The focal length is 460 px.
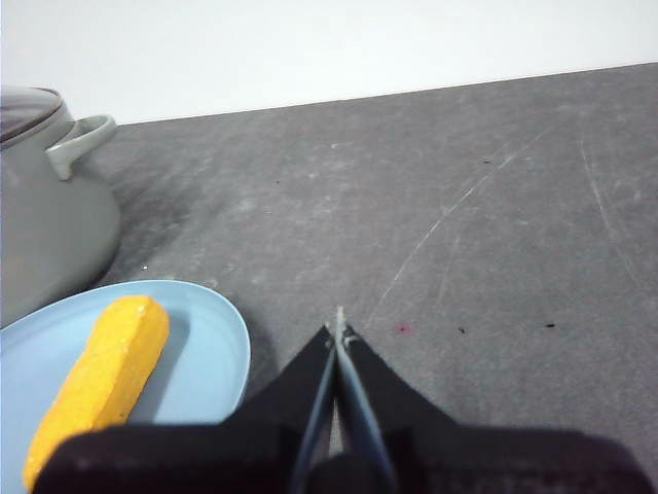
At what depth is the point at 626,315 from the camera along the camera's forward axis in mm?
284

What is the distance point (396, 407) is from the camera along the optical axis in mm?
85

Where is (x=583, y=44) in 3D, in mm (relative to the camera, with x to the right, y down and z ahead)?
(357, -292, 676)

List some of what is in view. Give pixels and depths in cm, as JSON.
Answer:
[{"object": "steamer", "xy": [46, 227], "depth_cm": 32.6}, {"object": "corn", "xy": [104, 376], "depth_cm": 24.8}, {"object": "plate", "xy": [211, 351], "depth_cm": 29.9}]

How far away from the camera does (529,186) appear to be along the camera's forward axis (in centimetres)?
43.2

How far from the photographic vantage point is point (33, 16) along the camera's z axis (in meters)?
0.712

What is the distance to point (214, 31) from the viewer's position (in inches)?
27.88

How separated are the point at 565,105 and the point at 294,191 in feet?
1.218

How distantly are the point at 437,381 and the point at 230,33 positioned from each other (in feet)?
2.087

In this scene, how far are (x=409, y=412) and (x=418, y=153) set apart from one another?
1.562 ft

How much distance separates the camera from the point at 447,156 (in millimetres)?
513

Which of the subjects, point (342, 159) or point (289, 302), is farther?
point (342, 159)

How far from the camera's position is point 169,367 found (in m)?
0.294

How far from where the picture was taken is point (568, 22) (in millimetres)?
660

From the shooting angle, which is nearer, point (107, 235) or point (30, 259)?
point (30, 259)

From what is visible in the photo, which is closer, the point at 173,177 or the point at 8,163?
the point at 8,163

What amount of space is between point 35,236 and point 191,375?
150 millimetres

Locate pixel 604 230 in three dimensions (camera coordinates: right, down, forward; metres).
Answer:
(0.205, -0.012, 0.359)
